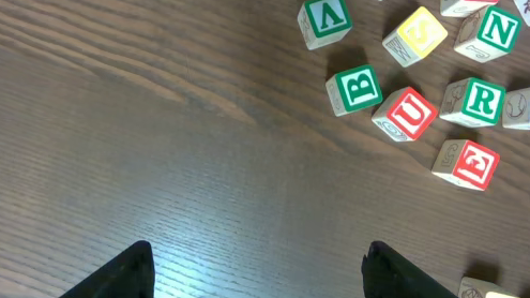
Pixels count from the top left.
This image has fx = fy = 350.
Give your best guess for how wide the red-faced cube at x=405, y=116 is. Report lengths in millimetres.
Around 36 mm.
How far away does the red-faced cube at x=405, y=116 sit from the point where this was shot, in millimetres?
Around 259 mm.
